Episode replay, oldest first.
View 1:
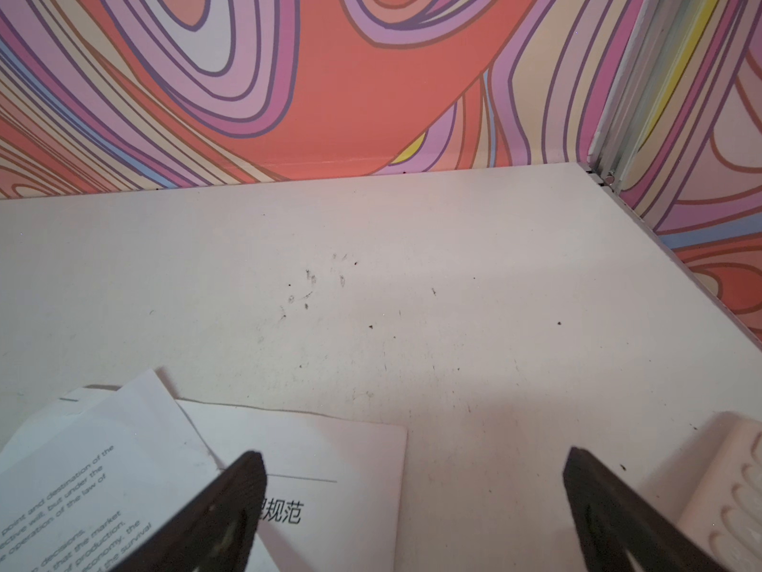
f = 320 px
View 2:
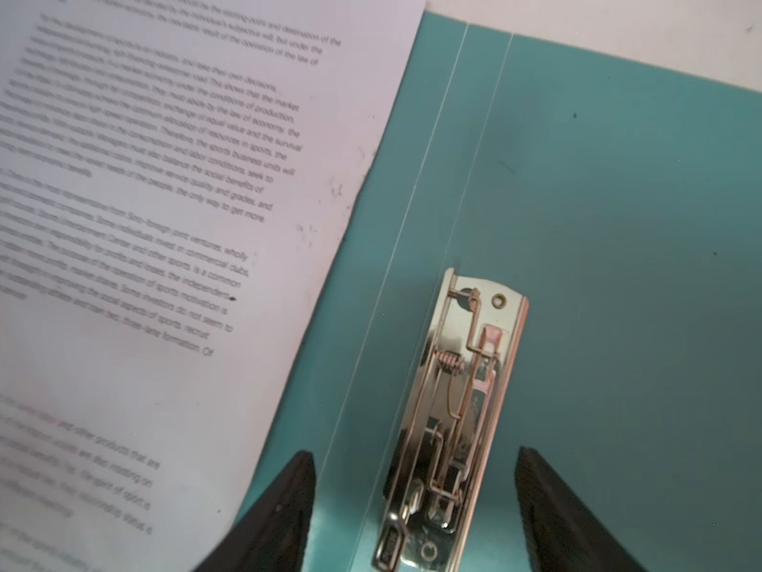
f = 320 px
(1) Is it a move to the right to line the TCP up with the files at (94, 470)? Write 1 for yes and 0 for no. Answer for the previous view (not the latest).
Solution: 0
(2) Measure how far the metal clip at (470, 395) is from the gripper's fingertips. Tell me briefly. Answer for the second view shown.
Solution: Looks like 3.7 centimetres.
